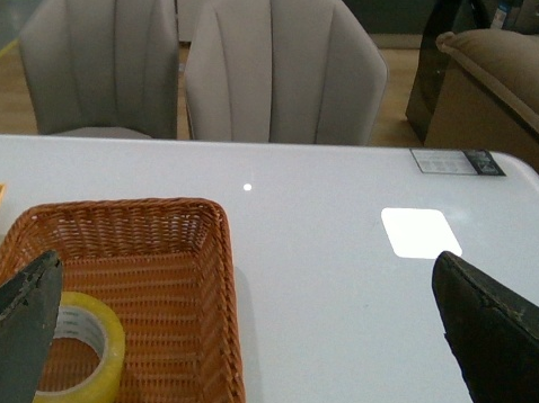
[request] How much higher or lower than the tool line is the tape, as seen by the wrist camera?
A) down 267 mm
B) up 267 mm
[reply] A)
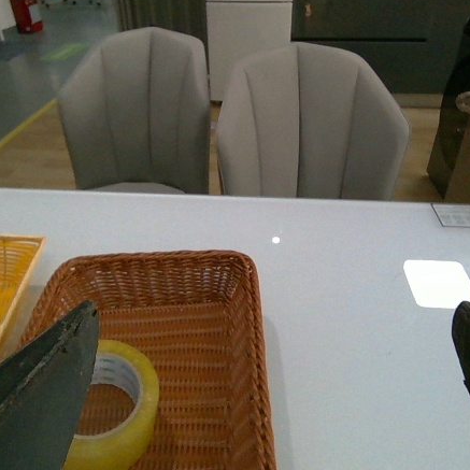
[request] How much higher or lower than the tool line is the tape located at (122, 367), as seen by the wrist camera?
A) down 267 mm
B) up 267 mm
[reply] A)
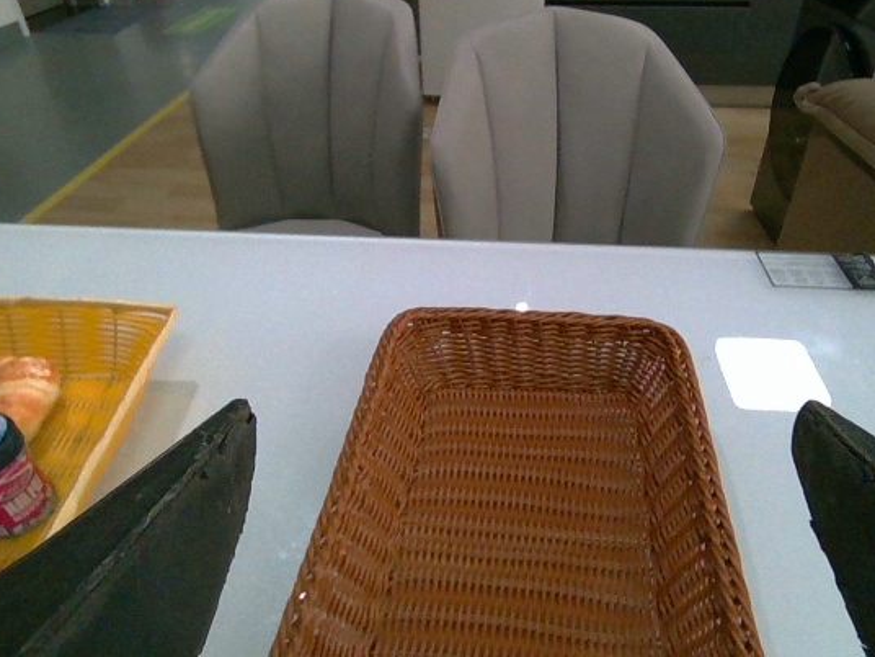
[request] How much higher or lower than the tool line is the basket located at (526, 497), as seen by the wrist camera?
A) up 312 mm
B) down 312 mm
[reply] B)
